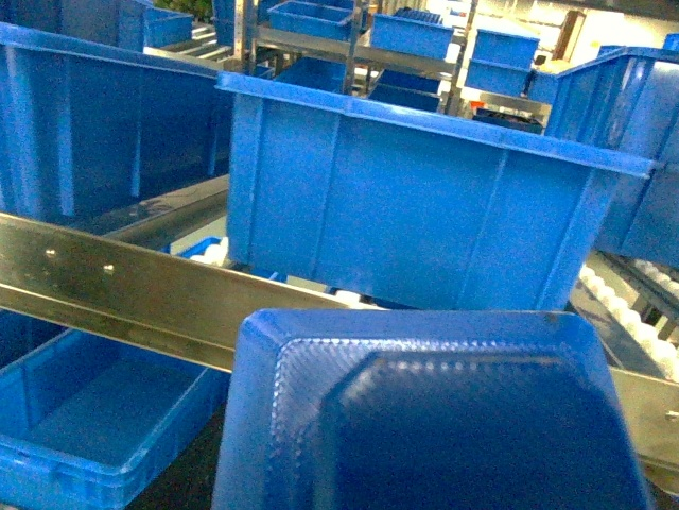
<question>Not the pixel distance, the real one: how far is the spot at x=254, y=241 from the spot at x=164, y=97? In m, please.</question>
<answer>roughly 0.209 meters</answer>
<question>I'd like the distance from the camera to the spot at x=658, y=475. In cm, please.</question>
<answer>roughly 34.8 centimeters</answer>
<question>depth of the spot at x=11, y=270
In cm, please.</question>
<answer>roughly 37.9 centimeters</answer>
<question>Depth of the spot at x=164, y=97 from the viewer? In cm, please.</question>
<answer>roughly 47.0 centimeters</answer>
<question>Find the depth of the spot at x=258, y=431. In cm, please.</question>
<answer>roughly 6.7 centimeters</answer>
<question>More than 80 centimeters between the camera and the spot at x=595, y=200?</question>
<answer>no</answer>
